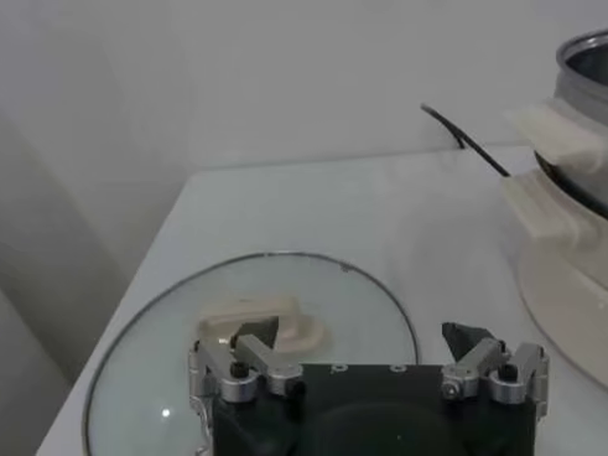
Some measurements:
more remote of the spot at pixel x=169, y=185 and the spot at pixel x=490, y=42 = The spot at pixel x=169, y=185
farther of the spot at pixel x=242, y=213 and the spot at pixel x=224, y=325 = The spot at pixel x=242, y=213
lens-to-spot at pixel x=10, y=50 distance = 591 millimeters
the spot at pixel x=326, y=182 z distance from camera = 620 millimeters
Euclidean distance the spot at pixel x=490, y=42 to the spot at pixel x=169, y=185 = 550 millimeters
